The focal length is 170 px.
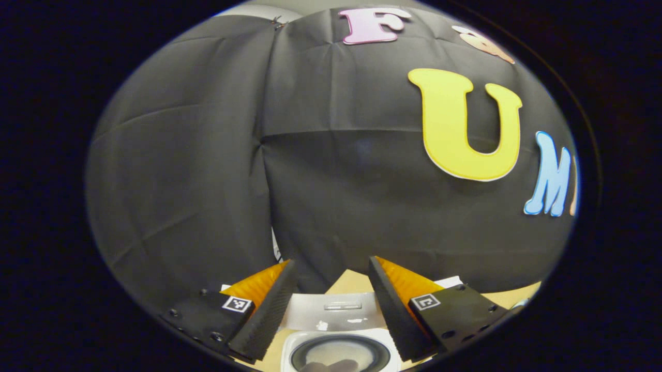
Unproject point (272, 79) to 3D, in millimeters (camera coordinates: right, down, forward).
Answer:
(-232, -485, 483)

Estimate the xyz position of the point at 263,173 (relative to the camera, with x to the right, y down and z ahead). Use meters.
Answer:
(-0.261, -0.064, 0.594)

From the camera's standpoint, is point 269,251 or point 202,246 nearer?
point 202,246

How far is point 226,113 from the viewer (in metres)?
0.425

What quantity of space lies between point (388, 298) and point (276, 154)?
1.926ft

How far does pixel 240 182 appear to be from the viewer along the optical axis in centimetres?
53.1

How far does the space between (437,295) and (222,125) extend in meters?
0.644

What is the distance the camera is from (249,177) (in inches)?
21.78

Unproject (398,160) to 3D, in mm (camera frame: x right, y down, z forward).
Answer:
(175, -82, 401)

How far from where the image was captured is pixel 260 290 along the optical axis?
3.23 inches

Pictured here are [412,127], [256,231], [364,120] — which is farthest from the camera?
[256,231]

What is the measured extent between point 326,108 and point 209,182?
46.0 centimetres

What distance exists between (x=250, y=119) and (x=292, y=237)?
1.887 ft

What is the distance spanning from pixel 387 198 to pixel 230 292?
0.443 meters

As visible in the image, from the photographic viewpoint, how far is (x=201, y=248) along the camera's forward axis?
419 mm

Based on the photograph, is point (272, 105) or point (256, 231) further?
point (256, 231)

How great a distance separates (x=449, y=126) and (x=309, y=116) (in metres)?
0.408

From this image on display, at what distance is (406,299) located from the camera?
0.068 metres

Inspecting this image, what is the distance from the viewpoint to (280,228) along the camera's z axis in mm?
694

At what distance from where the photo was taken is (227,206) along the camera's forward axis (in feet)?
1.647

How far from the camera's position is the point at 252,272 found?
600 millimetres

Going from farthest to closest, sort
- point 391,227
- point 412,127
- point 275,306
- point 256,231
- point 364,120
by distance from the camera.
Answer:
point 256,231, point 391,227, point 364,120, point 412,127, point 275,306

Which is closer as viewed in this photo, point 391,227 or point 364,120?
point 364,120
